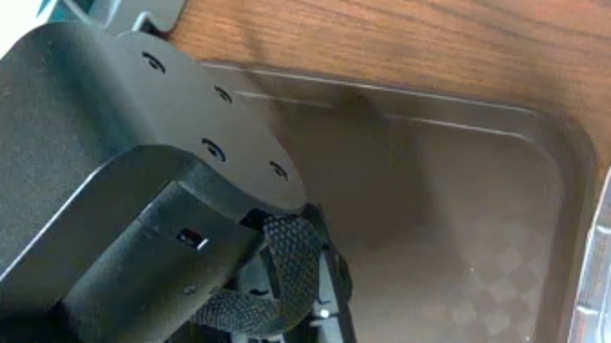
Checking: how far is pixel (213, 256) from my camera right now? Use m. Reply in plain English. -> It's roughly 0.122 m from the lens.
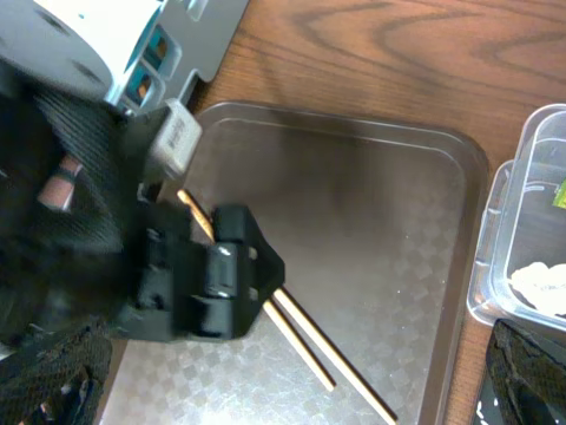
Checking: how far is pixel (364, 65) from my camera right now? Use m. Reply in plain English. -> It's roughly 0.386 m from the lens.
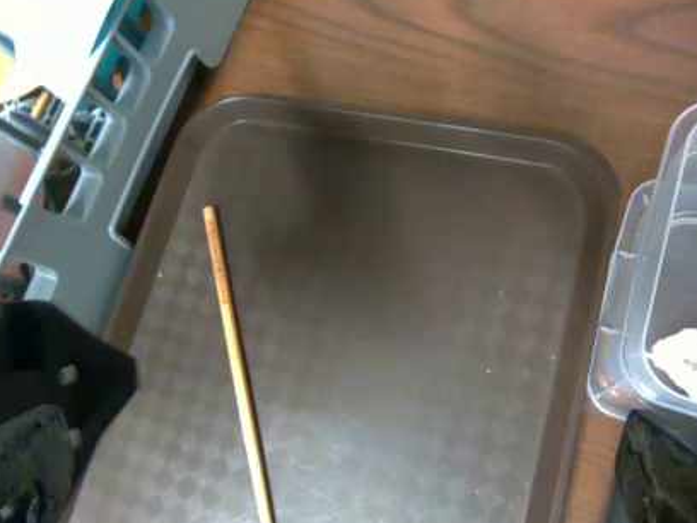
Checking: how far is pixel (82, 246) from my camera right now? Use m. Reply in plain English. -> It's roughly 0.350 m from the lens.
